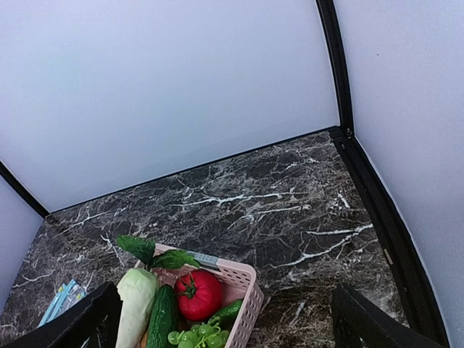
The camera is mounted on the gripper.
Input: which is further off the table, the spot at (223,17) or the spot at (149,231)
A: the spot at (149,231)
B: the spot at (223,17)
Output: B
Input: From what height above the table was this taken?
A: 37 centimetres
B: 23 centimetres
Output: A
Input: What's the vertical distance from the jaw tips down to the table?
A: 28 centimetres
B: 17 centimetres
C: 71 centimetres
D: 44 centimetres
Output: A
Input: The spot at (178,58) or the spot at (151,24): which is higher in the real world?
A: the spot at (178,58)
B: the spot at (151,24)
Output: B
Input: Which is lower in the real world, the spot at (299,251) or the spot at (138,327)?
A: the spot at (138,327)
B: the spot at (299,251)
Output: B
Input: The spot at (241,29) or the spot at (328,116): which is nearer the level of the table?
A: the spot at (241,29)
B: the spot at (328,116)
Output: B
